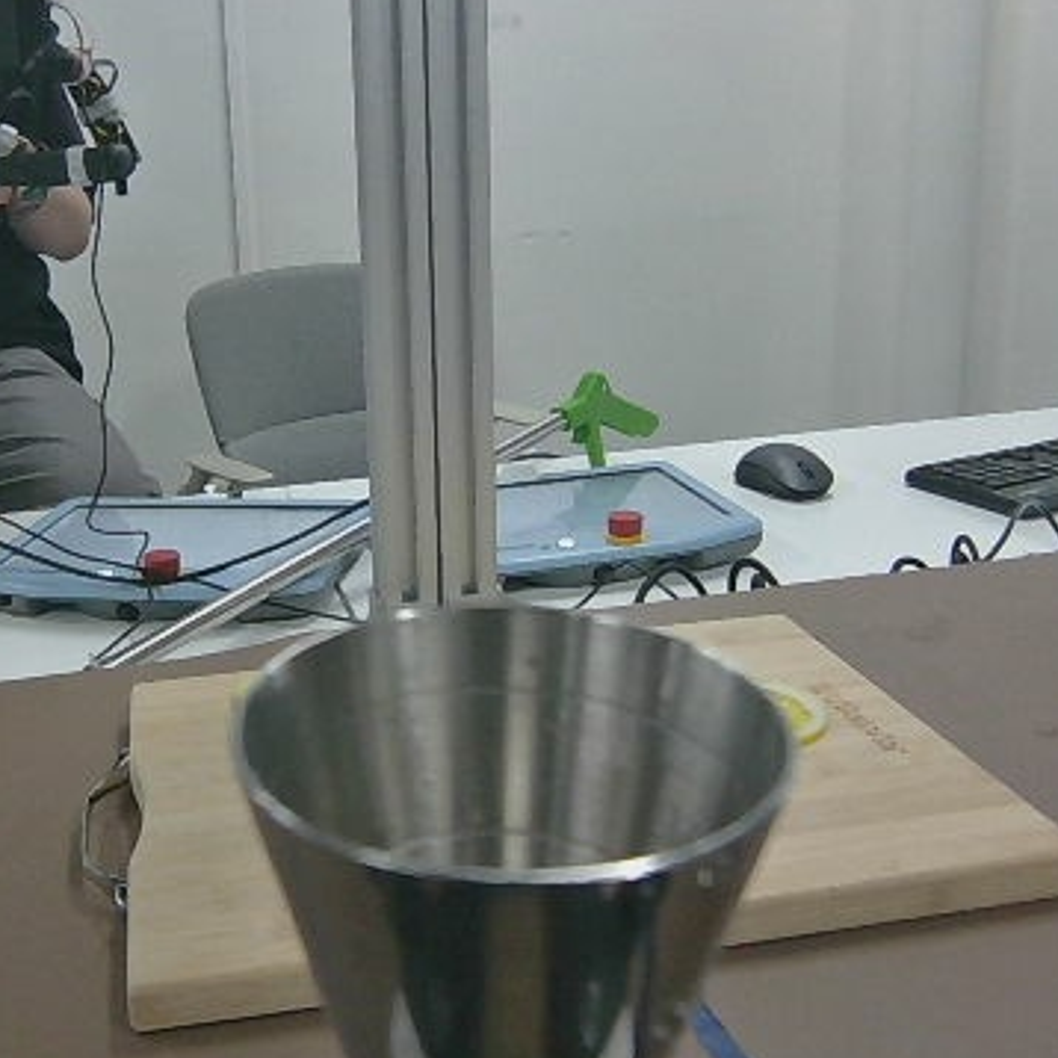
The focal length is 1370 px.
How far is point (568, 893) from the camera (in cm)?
11.7
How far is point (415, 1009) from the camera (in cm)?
12.6
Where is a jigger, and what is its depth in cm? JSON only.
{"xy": [518, 805], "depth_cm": 16.5}
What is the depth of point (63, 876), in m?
0.52
